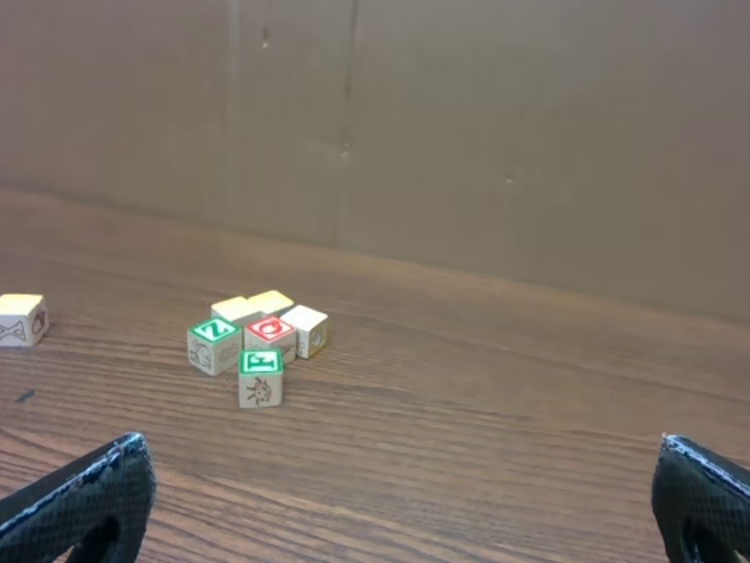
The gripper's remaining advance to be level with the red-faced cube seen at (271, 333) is 279 mm.
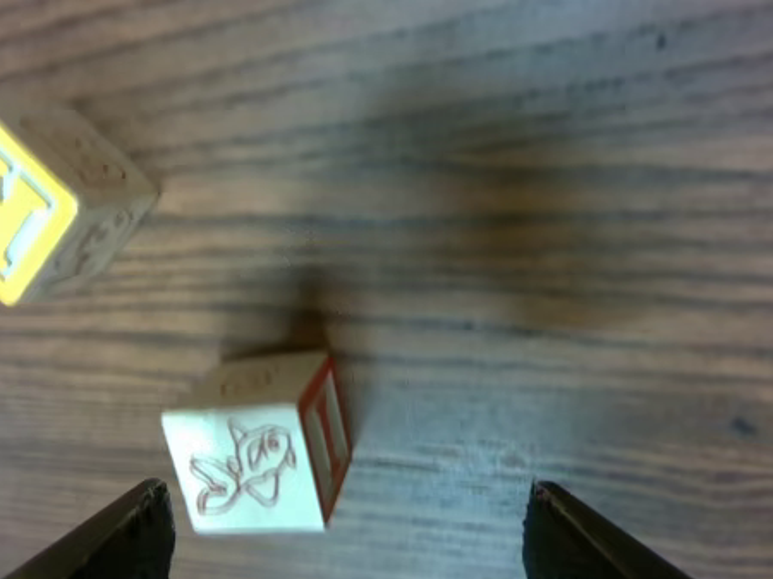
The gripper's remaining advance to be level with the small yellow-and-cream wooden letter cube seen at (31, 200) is 33 mm.
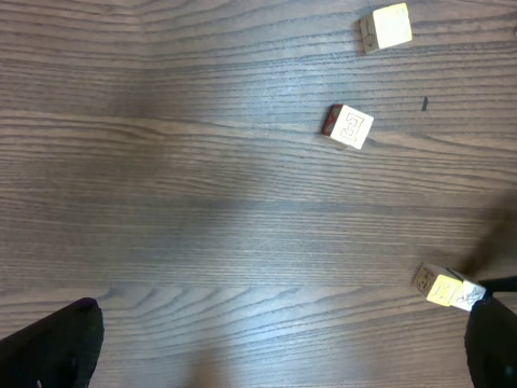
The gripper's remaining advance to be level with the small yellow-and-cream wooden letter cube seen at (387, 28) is 245 mm.
